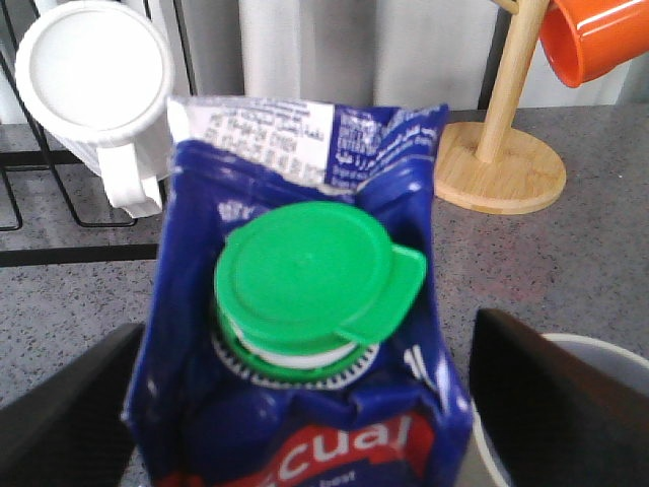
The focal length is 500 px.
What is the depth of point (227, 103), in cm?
10.2
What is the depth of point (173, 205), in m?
0.09
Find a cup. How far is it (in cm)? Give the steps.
Pixel: (95, 63)
Edge pixels: (64, 145), (170, 51)
Apparent span = √((170 - 64)² + (145 - 51)²) = 142 px
True span ≈ 7.0 cm
Distance = focal length · true span / apparent span = 500 · 7.0 / 142 = 24.6 cm
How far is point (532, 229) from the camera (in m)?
0.38
